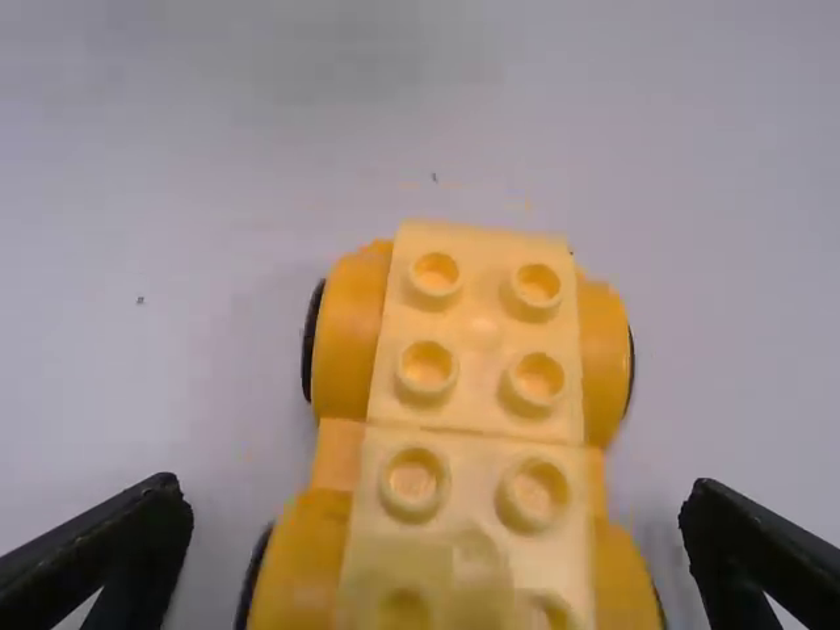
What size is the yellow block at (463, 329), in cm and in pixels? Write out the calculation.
Real size: about 3.1 cm
Endpoints: (382, 320), (577, 342)
Size in pixels = sqrt((577 - 382)^2 + (342 - 320)^2) = 196 px
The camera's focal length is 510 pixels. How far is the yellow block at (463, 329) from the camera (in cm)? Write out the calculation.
Distance = focal length * real size / size in pixels = 510 * 3.1 / 196 = 8.1 cm
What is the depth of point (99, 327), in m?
0.117
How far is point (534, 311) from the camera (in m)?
0.080
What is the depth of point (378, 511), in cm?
6.6
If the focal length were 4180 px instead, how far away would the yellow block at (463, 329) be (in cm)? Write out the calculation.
Distance = focal length * real size / size in pixels = 4180 * 3.1 / 196 = 66.1 cm
